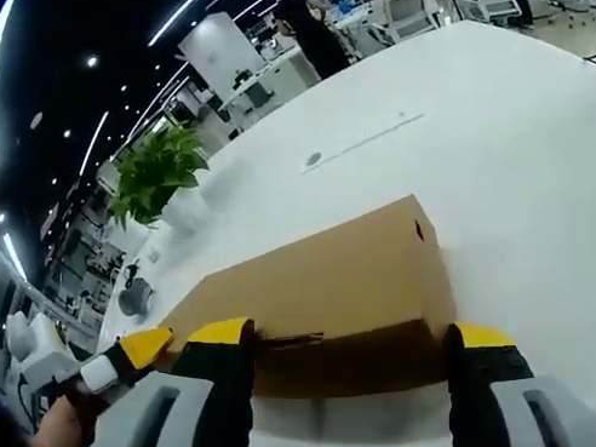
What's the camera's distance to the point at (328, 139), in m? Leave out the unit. 0.556
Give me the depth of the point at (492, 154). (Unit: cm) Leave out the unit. 26.1
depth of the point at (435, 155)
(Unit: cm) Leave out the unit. 33.0
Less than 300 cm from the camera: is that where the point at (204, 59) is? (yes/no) no
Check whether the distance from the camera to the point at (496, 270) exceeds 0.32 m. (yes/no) no
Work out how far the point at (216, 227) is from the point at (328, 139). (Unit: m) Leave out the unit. 0.365
